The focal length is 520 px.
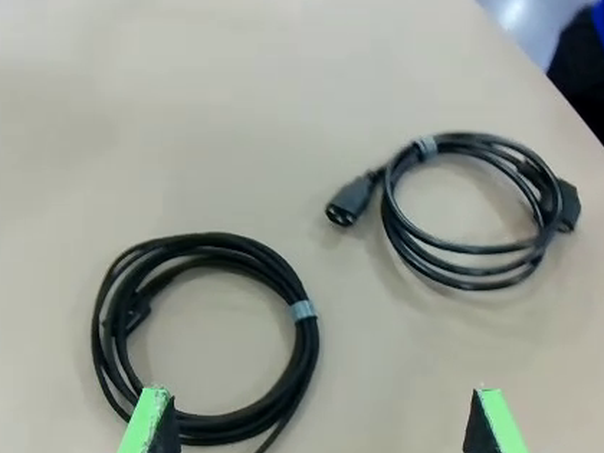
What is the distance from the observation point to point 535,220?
1.275 ft

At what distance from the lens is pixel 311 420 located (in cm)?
30.2

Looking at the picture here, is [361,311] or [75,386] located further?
[361,311]

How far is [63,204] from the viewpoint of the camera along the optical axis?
1.193 feet

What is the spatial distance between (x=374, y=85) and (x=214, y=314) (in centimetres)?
26.1

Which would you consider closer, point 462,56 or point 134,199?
point 134,199

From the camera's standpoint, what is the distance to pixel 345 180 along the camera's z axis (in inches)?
15.80

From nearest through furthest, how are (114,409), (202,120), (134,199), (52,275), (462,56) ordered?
(114,409)
(52,275)
(134,199)
(202,120)
(462,56)

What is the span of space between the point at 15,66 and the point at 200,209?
0.264 m

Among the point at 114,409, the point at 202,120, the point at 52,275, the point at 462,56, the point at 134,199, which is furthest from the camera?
the point at 462,56

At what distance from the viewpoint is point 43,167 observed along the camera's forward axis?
380 mm

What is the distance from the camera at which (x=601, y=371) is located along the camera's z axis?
0.337 m

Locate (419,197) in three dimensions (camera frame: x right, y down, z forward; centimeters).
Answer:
(9.2, -2.3, 40.1)

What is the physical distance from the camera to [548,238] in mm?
350

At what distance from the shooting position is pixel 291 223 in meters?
0.375

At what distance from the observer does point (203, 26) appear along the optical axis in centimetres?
49.0

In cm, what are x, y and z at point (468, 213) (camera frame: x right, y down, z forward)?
(13.2, -1.2, 39.9)

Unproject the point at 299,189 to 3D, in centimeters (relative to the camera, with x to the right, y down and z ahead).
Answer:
(-0.2, -2.8, 39.3)

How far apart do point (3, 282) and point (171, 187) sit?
0.143 metres

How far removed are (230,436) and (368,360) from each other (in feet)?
0.334

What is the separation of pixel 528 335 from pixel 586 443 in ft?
0.300

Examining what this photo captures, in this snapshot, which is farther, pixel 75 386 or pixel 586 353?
pixel 586 353

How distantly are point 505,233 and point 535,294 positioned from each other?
55mm
